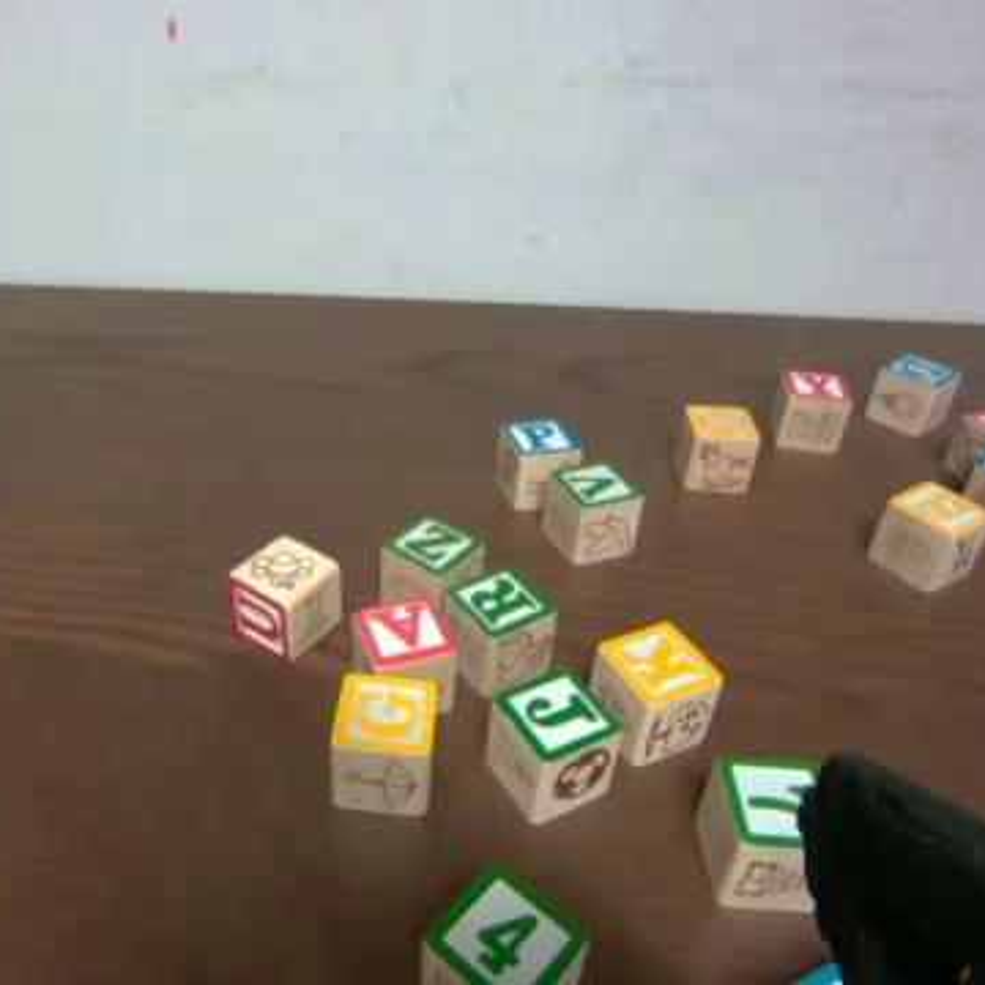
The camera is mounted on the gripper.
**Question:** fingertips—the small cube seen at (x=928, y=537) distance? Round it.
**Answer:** approximately 34 centimetres

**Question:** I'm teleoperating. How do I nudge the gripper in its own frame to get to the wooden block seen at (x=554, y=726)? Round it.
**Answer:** right: 6 centimetres, then down: 11 centimetres, then forward: 14 centimetres

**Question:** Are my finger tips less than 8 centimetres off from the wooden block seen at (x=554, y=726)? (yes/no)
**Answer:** no

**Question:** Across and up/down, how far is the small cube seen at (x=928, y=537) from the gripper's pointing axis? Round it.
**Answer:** right: 22 centimetres, then down: 10 centimetres

